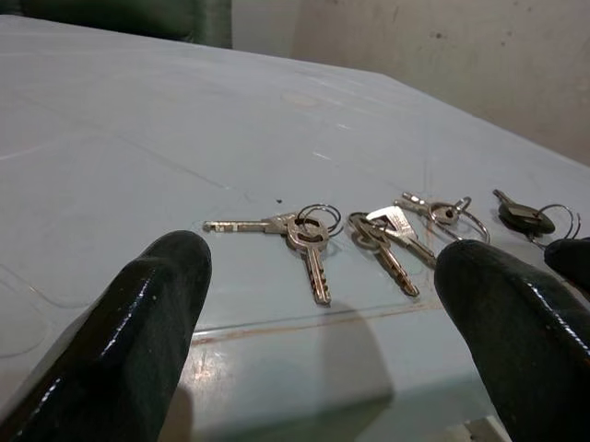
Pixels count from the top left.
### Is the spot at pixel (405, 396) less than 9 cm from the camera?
No.

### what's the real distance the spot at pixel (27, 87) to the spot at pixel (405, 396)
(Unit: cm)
Approx. 35.5 cm.

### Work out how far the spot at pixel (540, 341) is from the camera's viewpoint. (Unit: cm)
Approx. 6.6 cm.

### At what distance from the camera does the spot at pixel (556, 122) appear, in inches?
Approx. 32.6 in.

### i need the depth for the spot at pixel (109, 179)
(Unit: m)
Approx. 0.203 m.

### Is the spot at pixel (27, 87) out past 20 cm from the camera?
Yes.

